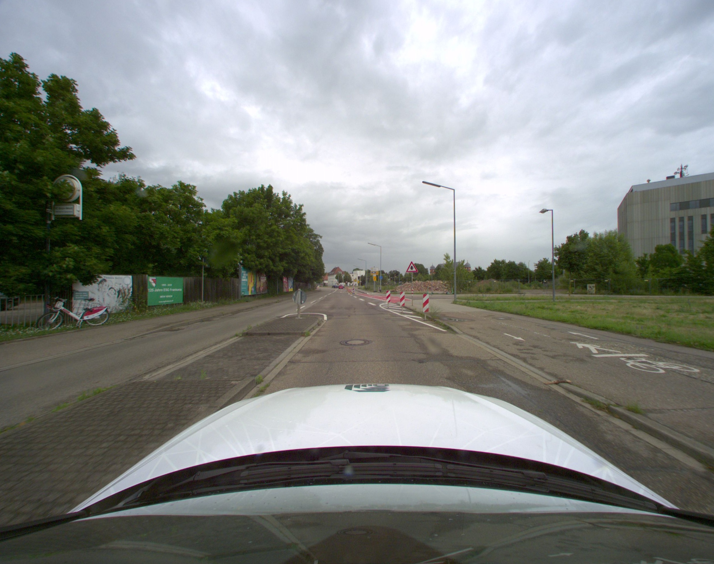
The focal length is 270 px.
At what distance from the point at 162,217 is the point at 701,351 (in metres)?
21.0

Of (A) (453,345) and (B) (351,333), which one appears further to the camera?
(B) (351,333)

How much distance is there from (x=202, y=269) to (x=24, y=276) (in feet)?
28.8

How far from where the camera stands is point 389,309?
16.6 metres

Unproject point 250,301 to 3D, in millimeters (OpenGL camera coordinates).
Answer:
(-8940, -1641, -23010)

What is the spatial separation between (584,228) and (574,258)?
3.10 m

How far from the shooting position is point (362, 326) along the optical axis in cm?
971

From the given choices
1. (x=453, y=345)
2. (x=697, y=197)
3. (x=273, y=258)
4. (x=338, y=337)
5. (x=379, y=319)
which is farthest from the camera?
(x=697, y=197)

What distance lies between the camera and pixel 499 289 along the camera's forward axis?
38949 millimetres

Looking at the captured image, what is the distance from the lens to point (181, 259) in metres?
17.4

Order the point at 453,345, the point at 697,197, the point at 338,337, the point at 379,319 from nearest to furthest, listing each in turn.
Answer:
the point at 453,345
the point at 338,337
the point at 379,319
the point at 697,197

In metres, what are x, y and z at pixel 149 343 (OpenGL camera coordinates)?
(-5.62, -1.65, -7.48)

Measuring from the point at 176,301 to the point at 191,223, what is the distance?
16.5 feet

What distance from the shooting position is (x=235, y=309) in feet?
54.5

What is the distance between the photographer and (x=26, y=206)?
876 cm

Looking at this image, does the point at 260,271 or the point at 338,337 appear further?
the point at 260,271

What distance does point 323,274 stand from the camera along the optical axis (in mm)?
64647

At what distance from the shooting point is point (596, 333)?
7212 mm

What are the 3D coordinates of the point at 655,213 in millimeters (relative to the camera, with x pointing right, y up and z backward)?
(70632, 16080, -62380)

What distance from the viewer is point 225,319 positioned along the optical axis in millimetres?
12579

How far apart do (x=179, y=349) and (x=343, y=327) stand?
4.84m

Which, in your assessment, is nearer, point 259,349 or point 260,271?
point 259,349

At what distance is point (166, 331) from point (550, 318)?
13908 millimetres
